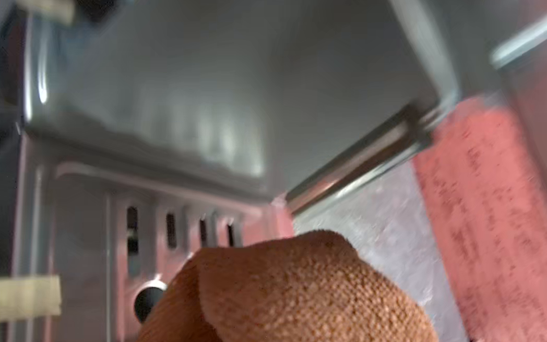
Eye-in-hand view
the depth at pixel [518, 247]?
56.6 centimetres
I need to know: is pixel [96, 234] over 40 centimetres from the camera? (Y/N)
N
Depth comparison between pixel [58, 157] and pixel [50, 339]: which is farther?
pixel [58, 157]
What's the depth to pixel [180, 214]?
18.7 centimetres
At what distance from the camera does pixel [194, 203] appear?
19.6 centimetres
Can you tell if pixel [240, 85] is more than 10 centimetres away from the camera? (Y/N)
Y
